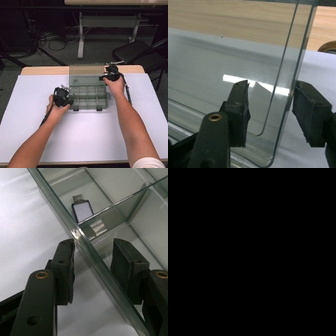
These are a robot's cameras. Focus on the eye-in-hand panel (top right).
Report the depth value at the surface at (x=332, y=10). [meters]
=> 0.208
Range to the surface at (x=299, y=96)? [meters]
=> 0.090
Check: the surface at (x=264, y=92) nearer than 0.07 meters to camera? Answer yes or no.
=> no
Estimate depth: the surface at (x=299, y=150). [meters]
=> 0.125
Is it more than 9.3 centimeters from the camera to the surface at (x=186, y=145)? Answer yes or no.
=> no
